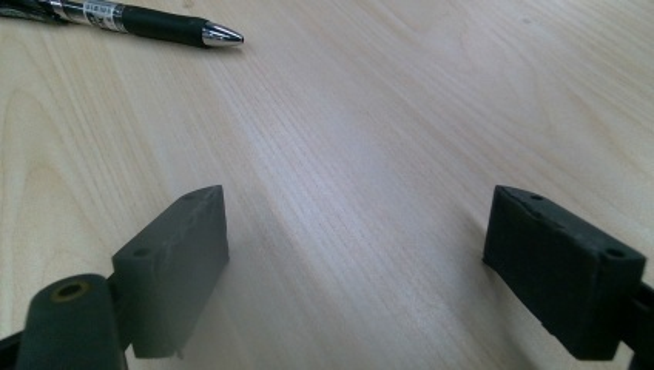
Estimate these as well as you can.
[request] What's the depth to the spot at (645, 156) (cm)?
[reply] Roughly 12.4 centimeters.
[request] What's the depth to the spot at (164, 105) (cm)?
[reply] Roughly 13.5 centimeters.
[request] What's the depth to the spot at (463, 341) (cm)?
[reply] Roughly 9.3 centimeters.
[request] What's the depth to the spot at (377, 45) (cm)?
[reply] Roughly 15.3 centimeters.
